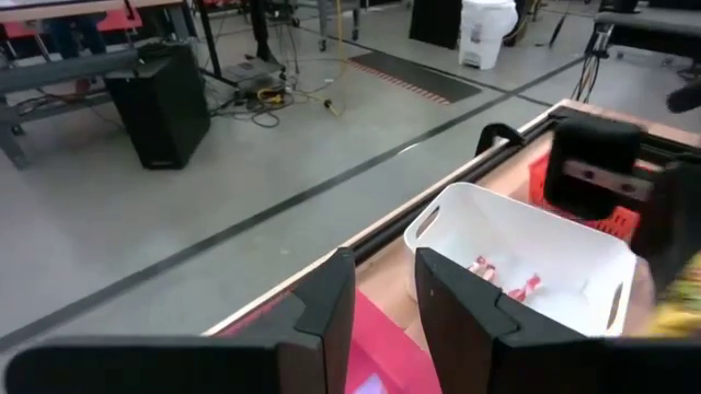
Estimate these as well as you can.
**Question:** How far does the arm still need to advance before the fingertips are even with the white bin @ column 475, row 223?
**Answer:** about 30.8 cm

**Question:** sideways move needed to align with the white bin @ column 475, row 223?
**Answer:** right by 14.1 cm

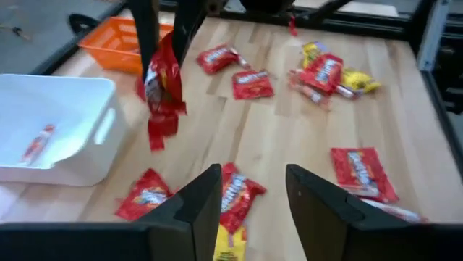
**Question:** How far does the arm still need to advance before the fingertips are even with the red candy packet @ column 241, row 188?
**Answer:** about 17.0 cm

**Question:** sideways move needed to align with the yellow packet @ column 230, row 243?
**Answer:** left by 1.4 cm

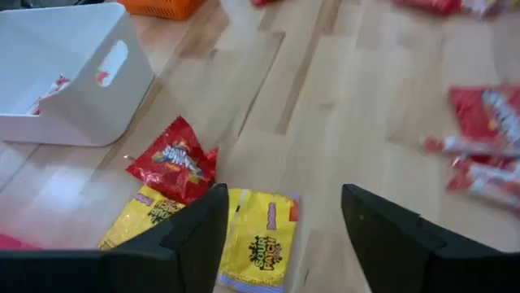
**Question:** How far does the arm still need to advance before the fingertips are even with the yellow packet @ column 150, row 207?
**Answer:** about 8.4 cm

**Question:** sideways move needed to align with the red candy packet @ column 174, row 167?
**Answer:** left by 8.7 cm

